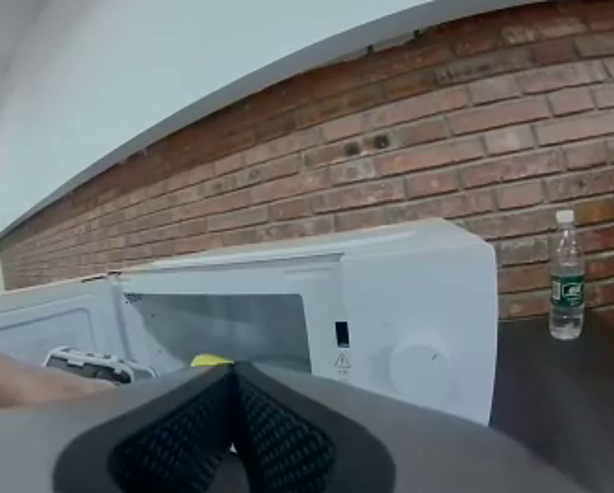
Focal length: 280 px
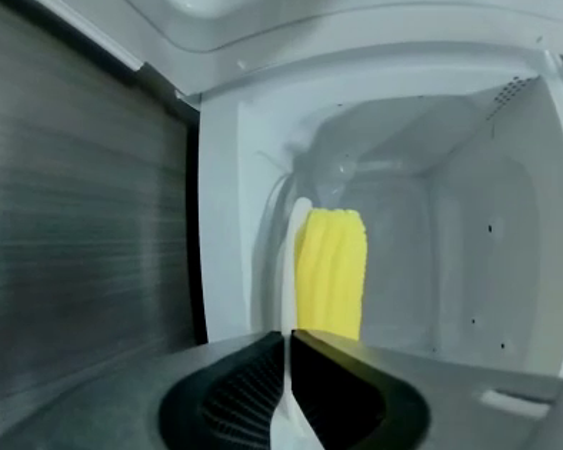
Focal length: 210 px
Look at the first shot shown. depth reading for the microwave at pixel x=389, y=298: 18.2 centimetres.
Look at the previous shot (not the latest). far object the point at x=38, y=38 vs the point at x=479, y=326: The point at x=38, y=38.
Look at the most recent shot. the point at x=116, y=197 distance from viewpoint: 8.0 centimetres.
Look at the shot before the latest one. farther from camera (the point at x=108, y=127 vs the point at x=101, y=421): The point at x=108, y=127.
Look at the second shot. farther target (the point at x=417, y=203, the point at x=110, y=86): The point at x=417, y=203.
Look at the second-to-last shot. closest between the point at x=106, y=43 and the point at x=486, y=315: The point at x=486, y=315.
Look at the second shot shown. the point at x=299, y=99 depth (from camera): 11.4 centimetres.
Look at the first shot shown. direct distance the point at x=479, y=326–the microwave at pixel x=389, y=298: 5.6 centimetres.
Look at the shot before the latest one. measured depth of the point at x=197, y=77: 68.1 centimetres.
